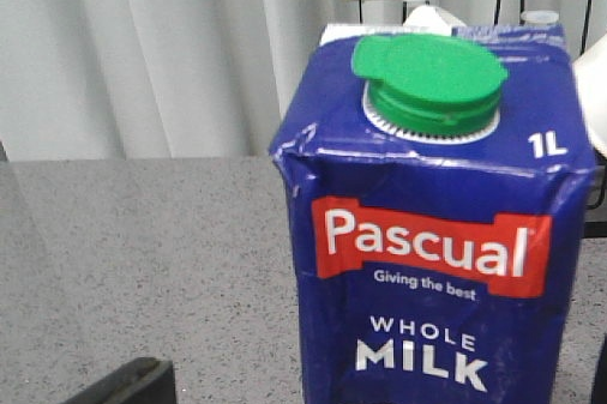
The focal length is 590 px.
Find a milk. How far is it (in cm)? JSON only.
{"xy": [433, 299], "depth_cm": 14.3}
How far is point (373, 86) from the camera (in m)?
0.133
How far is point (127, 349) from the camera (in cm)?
36.8
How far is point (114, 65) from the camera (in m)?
0.591
